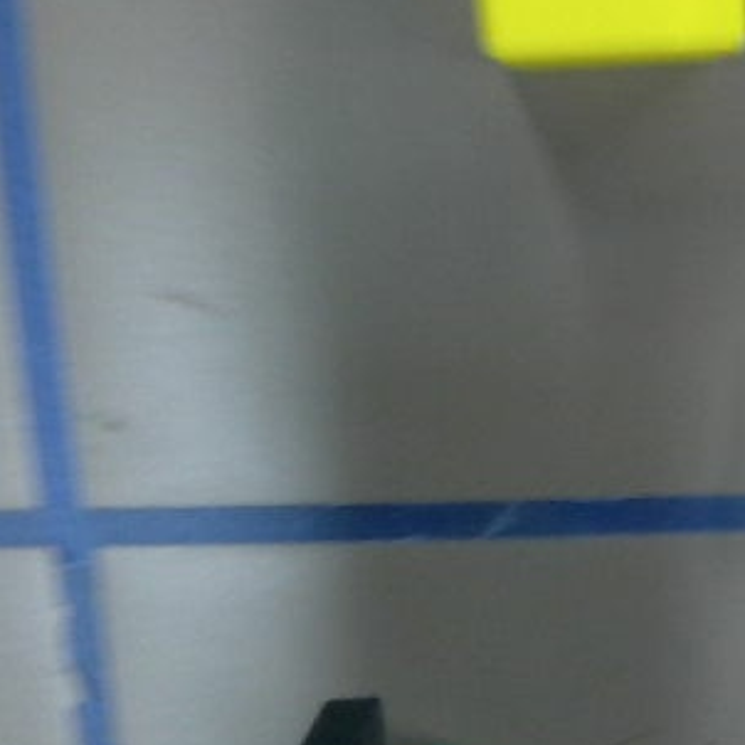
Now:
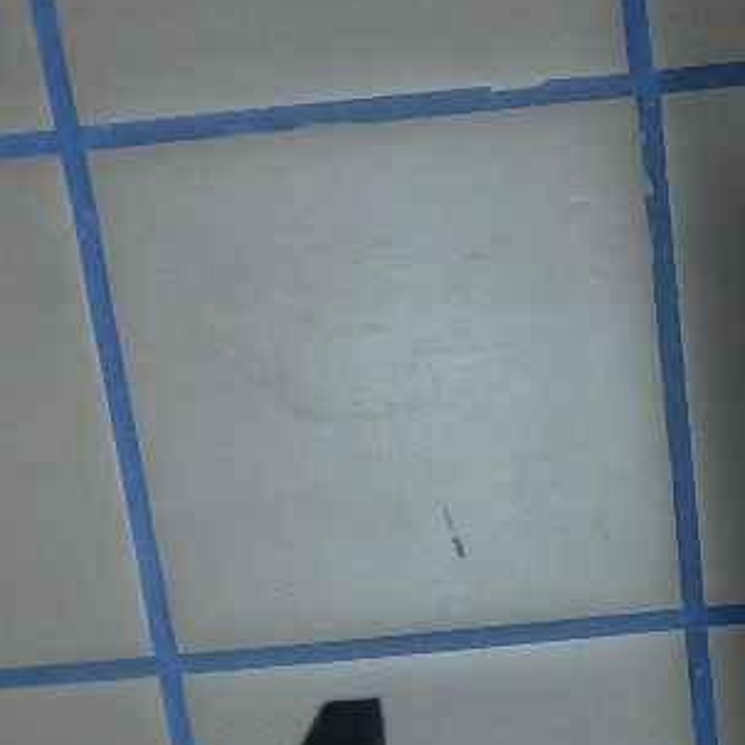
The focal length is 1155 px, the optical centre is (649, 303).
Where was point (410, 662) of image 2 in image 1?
out of view
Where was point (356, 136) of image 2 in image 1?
out of view
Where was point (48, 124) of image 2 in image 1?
out of view
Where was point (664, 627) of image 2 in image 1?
out of view
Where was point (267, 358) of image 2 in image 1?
out of view
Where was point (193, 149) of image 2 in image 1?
out of view
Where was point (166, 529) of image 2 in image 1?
out of view
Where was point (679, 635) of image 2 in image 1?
out of view
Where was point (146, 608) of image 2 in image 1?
out of view
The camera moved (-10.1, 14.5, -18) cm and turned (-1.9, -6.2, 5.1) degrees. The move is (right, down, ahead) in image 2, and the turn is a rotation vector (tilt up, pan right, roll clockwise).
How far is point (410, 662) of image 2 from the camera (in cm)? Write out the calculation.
In image 1: out of view, so can't triangulate
Depth ≈ 52.4 cm
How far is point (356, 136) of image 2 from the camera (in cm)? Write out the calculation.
In image 1: out of view, so can't triangulate
Depth ≈ 47.2 cm
